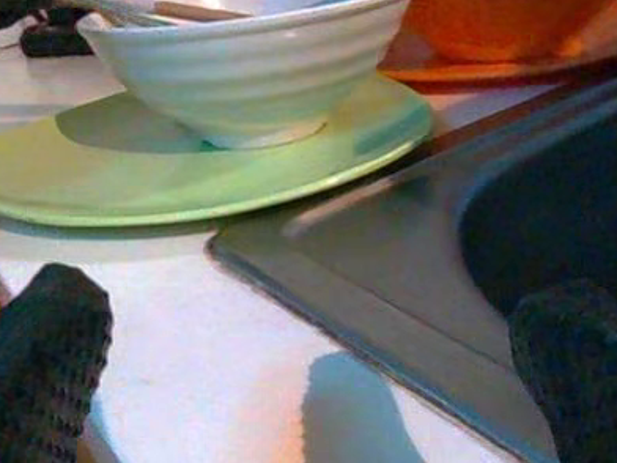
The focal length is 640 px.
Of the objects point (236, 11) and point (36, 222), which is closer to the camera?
point (36, 222)

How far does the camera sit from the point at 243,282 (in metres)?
0.212

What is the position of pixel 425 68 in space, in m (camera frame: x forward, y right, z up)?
(0.396, 0.072, 0.100)

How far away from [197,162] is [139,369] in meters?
0.140

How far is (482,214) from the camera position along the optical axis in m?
0.264

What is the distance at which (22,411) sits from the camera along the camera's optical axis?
0.068 meters

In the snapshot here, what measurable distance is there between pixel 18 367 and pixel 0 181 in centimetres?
25.3

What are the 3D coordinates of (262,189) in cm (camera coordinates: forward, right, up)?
(25.7, -1.9, 1.7)

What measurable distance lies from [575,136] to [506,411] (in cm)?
20.6

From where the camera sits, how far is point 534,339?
0.095 m

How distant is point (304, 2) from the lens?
1.200ft

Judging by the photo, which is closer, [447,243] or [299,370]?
[299,370]

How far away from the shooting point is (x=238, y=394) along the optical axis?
16.5cm

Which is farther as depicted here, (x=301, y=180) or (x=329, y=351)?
(x=301, y=180)

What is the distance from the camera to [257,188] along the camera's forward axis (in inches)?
10.27

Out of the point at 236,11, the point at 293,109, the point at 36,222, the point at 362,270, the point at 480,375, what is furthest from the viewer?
the point at 236,11

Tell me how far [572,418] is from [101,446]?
0.395 feet

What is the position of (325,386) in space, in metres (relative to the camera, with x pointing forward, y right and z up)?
(0.164, 0.004, -0.041)

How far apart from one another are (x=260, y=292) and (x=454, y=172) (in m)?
0.113

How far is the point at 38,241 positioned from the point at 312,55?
0.136m

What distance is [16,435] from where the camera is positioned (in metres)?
0.067

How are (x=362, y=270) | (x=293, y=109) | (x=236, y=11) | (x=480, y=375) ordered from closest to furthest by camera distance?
(x=480, y=375)
(x=362, y=270)
(x=293, y=109)
(x=236, y=11)

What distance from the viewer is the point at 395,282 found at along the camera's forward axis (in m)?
0.203
